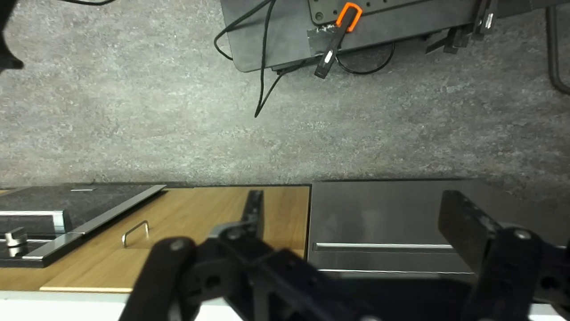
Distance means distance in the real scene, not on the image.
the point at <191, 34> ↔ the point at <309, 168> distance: 0.72 m.
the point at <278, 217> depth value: 0.92 m.
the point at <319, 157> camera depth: 1.33 m.
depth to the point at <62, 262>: 0.68 m.
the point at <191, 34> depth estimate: 1.31 m.
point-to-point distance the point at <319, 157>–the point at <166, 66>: 0.73 m.
